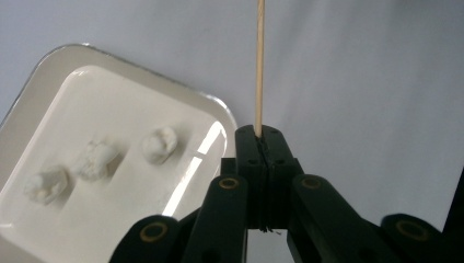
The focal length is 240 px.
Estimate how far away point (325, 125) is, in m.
0.158
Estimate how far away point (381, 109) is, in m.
0.156
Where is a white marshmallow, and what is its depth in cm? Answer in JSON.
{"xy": [160, 141], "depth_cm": 14.3}
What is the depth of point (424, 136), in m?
0.151
